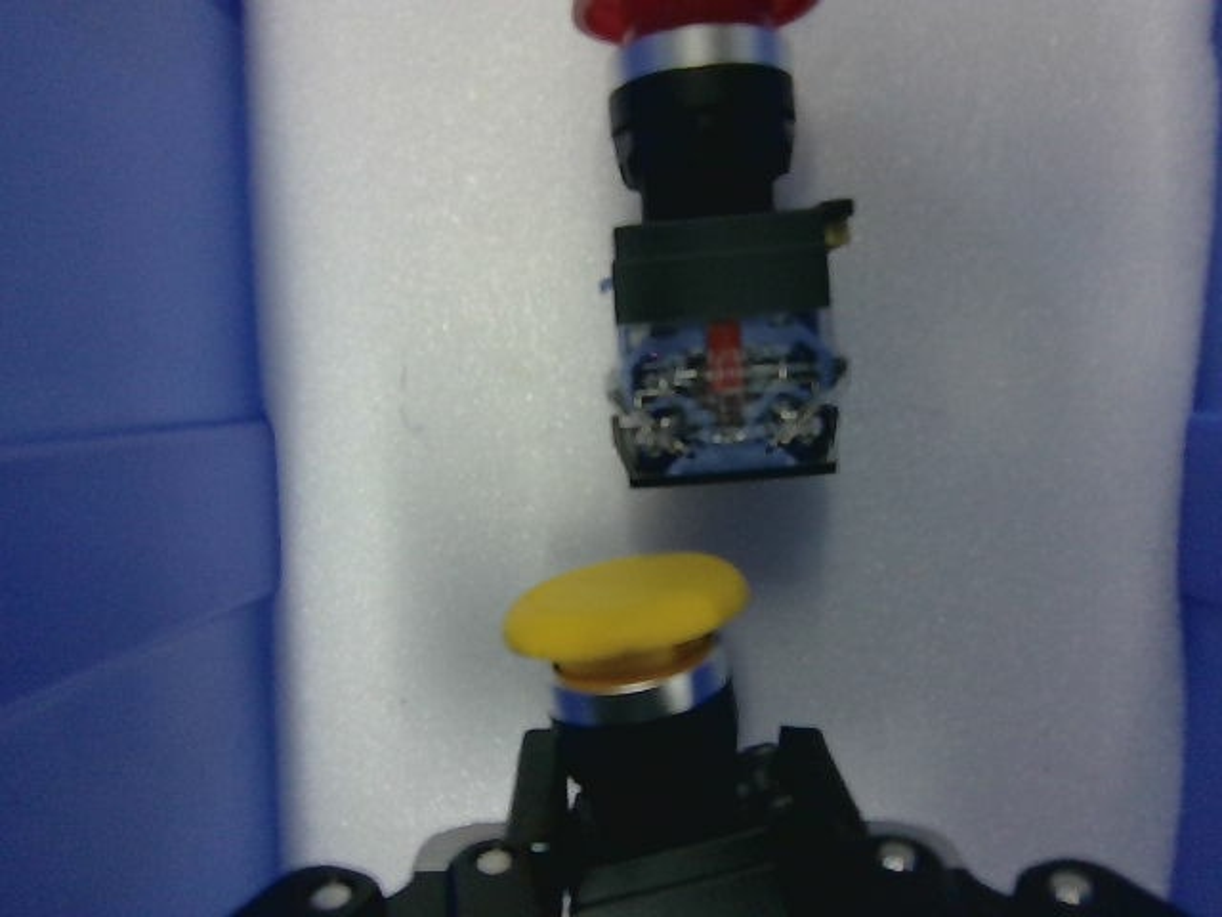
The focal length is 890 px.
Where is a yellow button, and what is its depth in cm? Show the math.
Pixel: (631, 606)
Opposite edges: (505, 628), (746, 587)
Span in pixels = √((746 − 505)² + (628 − 587)²) = 244 px
Real span ≈ 3.9 cm
Distance = focal length × real span ÷ span in pixels = 890 × 3.9 ÷ 244 = 14.2 cm
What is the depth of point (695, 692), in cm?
13.2
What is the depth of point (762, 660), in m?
0.173
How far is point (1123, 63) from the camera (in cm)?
15.8
